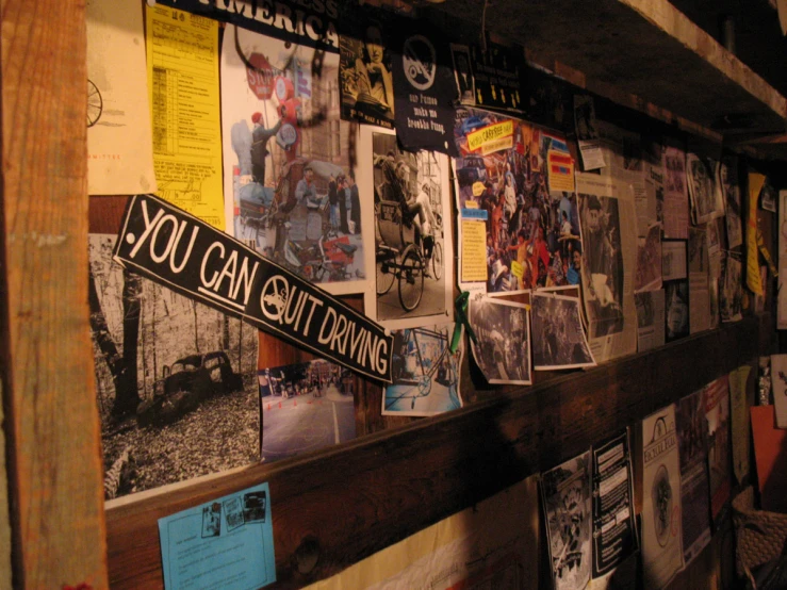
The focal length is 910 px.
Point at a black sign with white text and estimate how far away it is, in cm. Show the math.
Position in the image: (246, 287)
Edge pixels: (123, 220), (389, 361)
Size in pixels = √((389 − 123)² + (361 − 220)²) = 301 px
Physical size ≈ 37.6 cm
Depth = focal length × physical size / size in pixels = 910 × 37.6 / 301 = 113.7 cm
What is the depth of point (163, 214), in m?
1.064
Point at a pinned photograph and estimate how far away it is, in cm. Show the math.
Position in the image: (290, 160)
Edge pixels: (253, 32), (330, 292)
Size in pixels = √((330 − 253)² + (292 − 32)²) = 271 px
Physical size ≈ 35.6 cm
Depth = focal length × physical size / size in pixels = 910 × 35.6 / 271 = 119.5 cm
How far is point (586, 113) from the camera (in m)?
1.845
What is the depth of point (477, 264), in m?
1.499
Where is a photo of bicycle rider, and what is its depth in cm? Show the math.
Position in the image: (409, 231)
Edge pixels: (394, 135), (415, 316)
Size in pixels = √((415 − 394)² + (316 − 135)²) = 182 px
Physical size ≈ 27.4 cm
Depth = focal length × physical size / size in pixels = 910 × 27.4 / 182 = 137.0 cm
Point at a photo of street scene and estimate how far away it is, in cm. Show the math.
Position in the image: (305, 408)
Edge pixels: (262, 440), (351, 374)
Size in pixels = √((351 − 262)² + (440 − 374)²) = 111 px
Physical size ≈ 14.9 cm
Depth = focal length × physical size / size in pixels = 910 × 14.9 / 111 = 122.2 cm
